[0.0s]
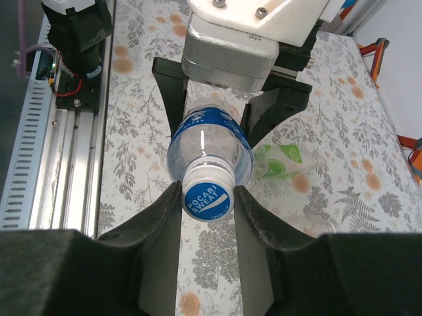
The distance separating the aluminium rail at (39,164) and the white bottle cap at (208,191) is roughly 0.386 meters.
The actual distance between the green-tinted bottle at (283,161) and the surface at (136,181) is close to 0.262 meters.
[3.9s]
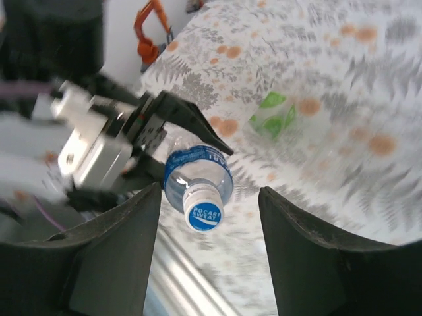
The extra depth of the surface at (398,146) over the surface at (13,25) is 0.226 meters.
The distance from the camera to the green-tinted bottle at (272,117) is 0.476 meters.
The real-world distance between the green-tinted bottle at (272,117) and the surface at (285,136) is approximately 0.059 meters.
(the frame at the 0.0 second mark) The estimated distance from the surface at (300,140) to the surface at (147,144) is 0.333 meters.
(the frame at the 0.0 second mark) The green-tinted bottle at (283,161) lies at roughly 0.470 meters from the camera.
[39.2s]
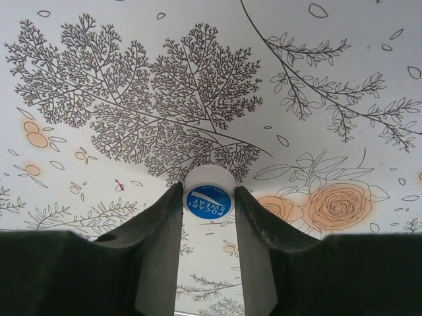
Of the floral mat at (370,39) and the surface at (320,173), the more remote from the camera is the surface at (320,173).
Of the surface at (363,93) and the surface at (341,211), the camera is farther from the surface at (341,211).
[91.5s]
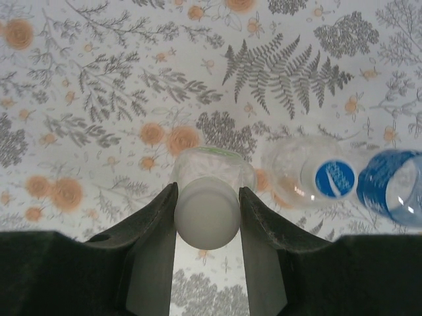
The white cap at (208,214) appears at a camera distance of 0.125 meters.
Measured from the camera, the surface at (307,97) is 0.318 meters away.
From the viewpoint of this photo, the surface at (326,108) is 0.317 meters away.
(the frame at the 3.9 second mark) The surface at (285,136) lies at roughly 0.512 meters from the camera.
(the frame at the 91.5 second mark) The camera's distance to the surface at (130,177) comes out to 0.339 meters.
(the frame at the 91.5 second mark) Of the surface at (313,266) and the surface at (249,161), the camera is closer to the surface at (313,266).
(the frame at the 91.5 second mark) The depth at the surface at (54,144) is 0.344 meters.
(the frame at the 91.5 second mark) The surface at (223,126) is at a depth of 0.327 meters.
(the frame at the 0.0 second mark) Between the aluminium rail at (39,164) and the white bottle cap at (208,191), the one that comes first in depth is the white bottle cap.
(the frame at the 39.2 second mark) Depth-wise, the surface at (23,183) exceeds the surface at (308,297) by 0.121 meters.
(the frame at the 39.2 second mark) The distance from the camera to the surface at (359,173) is 0.141 meters.
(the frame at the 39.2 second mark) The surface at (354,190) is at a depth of 0.148 meters.
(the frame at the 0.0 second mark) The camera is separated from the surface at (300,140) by 0.578 meters.
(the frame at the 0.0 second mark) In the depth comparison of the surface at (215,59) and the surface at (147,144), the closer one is the surface at (215,59).
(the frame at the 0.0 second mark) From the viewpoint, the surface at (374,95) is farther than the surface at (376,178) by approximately 0.131 meters.
